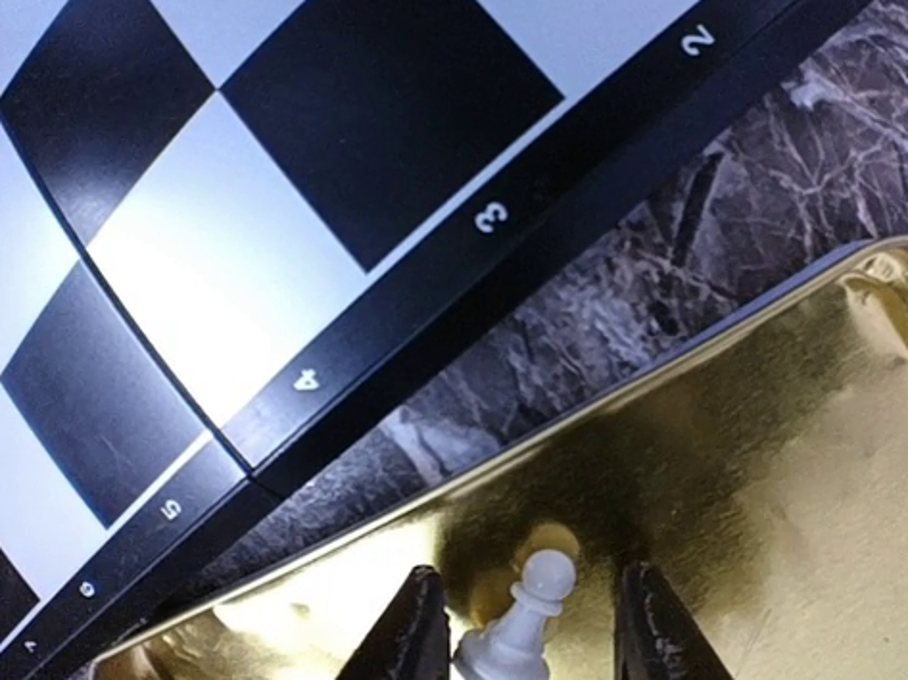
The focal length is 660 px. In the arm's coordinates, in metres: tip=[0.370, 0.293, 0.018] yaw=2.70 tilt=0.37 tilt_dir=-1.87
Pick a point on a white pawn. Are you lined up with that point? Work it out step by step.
White pawn: at (498, 657)
Going straight down, the gripper lands at: (532, 595)
Offset right in the picture: about -0.005 m
Offset up in the picture: about -0.007 m
Picture right, in the arm's axes = (cos(yaw), sin(yaw)) = (cos(2.70), sin(2.70)) = (-0.904, 0.427)
Picture up, in the arm's axes = (-sin(yaw), cos(yaw)) = (-0.427, -0.904)
Move = offset right * picture right + offset up * picture up = -0.005 * (-0.904, 0.427) + (-0.007) * (-0.427, -0.904) = (0.008, 0.004) m
New position = tip + move = (0.370, 0.293) + (0.008, 0.004) = (0.378, 0.297) m
Distance to move = sqrt(0.008^2 + 0.004^2) = 0.009 m
Lined up (within 0.02 m)? 0.009 < 0.02, so yes
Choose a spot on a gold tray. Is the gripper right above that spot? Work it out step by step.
Gold tray: at (830, 471)
Going straight down, the gripper lands at: (532, 595)
Offset right in the picture: about 0.046 m
Offset up in the picture: about 0.020 m
Picture right, in the arm's axes = (cos(yaw), sin(yaw)) = (cos(2.70), sin(2.70)) = (-0.904, 0.427)
Picture up, in the arm's axes = (-sin(yaw), cos(yaw)) = (-0.427, -0.904)
Move = offset right * picture right + offset up * picture up = 0.046 * (-0.904, 0.427) + 0.020 * (-0.427, -0.904) = (-0.050, 0.002) m
New position = tip + move = (0.370, 0.293) + (-0.050, 0.002) = (0.320, 0.295) m
Distance to move = sqrt((-0.050)^2 + 0.002^2) = 0.050 m
Lined up (within 0.02 m)? 0.050 >= 0.02, so no
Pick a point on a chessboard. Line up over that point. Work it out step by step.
Chessboard: at (275, 125)
Going straight down, the gripper lands at: (532, 595)
Offset right in the picture: about -0.031 m
Offset up in the picture: about 0.070 m
Picture right, in the arm's axes = (cos(yaw), sin(yaw)) = (cos(2.70), sin(2.70)) = (-0.904, 0.427)
Picture up, in the arm's axes = (-sin(yaw), cos(yaw)) = (-0.427, -0.904)
Move = offset right * picture right + offset up * picture up = -0.031 * (-0.904, 0.427) + 0.070 * (-0.427, -0.904) = (-0.002, -0.077) m
New position = tip + move = (0.370, 0.293) + (-0.002, -0.077) = (0.368, 0.216) m
Distance to move = sqrt((-0.002)^2 + (-0.077)^2) = 0.077 m
Lined up already (within 0.02 m)? 0.077 >= 0.02, so no
